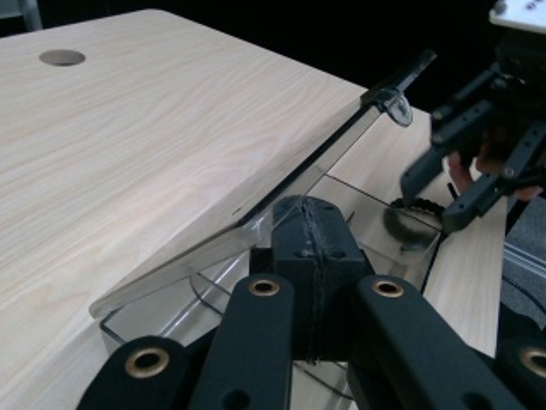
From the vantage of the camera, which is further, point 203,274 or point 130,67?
point 130,67

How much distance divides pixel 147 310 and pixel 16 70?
0.342 meters

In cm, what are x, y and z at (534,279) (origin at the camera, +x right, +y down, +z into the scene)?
(87.8, 24.9, 124.0)

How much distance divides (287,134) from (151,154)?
0.146 meters

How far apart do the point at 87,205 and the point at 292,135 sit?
0.216m

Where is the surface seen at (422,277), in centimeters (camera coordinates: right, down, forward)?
(11.3, 5.5, 28.1)

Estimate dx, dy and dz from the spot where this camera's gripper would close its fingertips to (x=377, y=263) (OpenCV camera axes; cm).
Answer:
(7.1, 3.7, 16.9)

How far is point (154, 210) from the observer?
0.282 m

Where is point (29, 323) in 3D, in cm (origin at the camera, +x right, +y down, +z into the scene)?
(-13.5, 6.6, 20.3)

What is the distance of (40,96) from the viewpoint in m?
0.370

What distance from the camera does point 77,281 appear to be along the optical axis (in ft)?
0.746

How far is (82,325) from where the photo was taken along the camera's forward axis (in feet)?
0.681

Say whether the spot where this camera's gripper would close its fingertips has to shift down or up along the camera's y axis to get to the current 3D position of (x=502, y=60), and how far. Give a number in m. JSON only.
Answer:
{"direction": "up", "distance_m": 0.098}

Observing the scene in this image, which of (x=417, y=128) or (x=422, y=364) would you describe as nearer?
(x=422, y=364)

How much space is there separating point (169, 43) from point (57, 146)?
0.275 m

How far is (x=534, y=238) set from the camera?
4.495 ft

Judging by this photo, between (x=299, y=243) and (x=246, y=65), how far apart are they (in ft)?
1.561

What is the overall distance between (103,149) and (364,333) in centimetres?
31.4

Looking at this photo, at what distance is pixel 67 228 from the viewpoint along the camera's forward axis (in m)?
0.256

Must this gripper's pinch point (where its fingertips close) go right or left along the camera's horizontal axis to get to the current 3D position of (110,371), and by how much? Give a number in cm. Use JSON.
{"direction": "left", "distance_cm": 3.2}

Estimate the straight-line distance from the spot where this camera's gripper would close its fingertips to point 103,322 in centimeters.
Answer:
15.6

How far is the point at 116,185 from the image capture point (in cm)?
29.6

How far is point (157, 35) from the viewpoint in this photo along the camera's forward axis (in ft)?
1.770

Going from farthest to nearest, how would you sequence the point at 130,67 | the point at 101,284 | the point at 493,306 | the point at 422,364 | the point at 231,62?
the point at 231,62 → the point at 130,67 → the point at 493,306 → the point at 101,284 → the point at 422,364

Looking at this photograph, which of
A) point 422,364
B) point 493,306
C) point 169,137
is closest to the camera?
point 422,364

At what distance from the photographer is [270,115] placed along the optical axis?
425 mm

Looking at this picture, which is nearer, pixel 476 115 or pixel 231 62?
pixel 476 115
